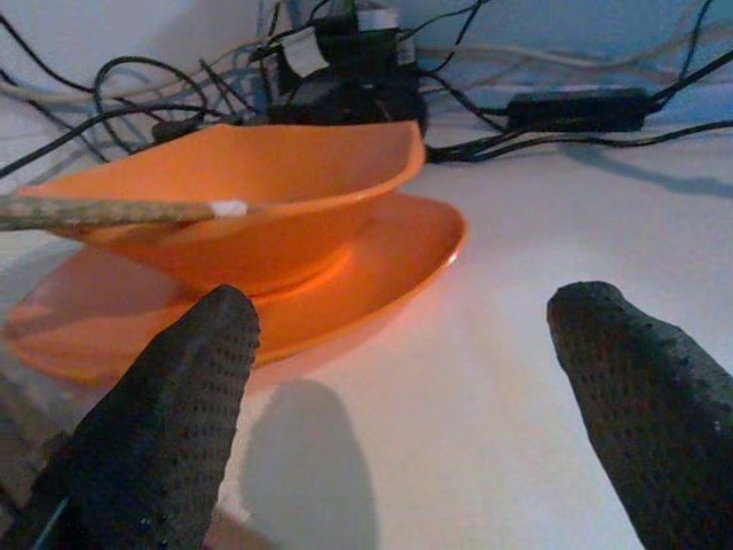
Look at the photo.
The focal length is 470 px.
Give me the depth of the orange bowl at 246,188.
Answer:
I'd estimate 0.307 m.
What distance separates the orange plate at 378,259 from the camera?
Answer:
Approximately 0.250 m.
In this image, which is closer: the point at 717,342 or the point at 385,523?
Answer:
The point at 385,523, by the look of it.
I'd like the distance from the camera to the point at 471,296.
Answer:
Roughly 0.223 m from the viewpoint.
I'm wondering how far the orange bowl at 246,188 is from the orange plate at 378,259.
Answer:
Somewhere around 0.115 m.
camera to the point at 326,454 distance pls
Answer:
It's about 0.156 m away.
